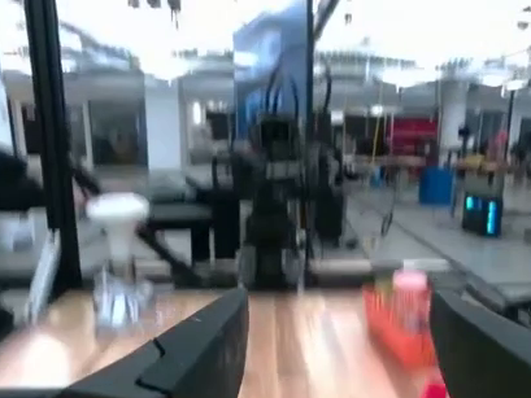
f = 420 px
Operator: Break down the path from the hand to the red basket at column 405, row 337 into its three gripper-frame parts.
1) 11.8cm to the right, 24.6cm up and 34.7cm forward
2) 11.8cm to the left, 24.6cm down and 34.7cm forward
3) 11.8cm to the left, 24.6cm up and 34.7cm forward
4) 11.8cm to the right, 24.6cm down and 34.7cm forward
Robot: 4
